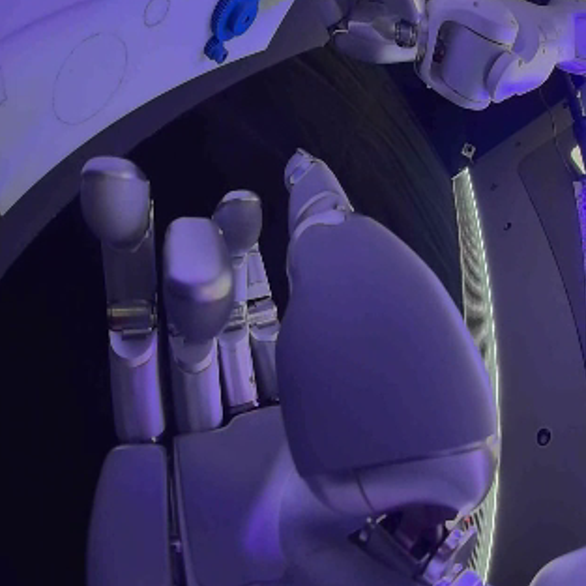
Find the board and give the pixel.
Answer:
(45, 32)

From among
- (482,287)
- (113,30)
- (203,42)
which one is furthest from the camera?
(482,287)

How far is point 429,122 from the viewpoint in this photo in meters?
1.943

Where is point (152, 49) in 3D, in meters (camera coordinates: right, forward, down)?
(-0.119, 0.149, -0.156)

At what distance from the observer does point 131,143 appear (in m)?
0.235

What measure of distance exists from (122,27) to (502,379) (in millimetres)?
1621

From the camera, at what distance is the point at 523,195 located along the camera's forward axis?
1320mm

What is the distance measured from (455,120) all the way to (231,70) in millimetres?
2451

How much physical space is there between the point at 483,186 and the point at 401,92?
103.0 cm

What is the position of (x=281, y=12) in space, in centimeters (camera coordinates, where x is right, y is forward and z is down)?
(-1.9, 26.6, -31.7)

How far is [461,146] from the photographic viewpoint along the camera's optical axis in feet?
6.320

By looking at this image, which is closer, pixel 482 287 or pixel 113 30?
pixel 113 30

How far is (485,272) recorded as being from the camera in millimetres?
1403

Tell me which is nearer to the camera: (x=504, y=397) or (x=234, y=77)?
(x=234, y=77)

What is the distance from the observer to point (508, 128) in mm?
1610

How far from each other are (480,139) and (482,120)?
0.151 meters

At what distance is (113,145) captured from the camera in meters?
0.205

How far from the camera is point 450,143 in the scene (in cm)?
196.0
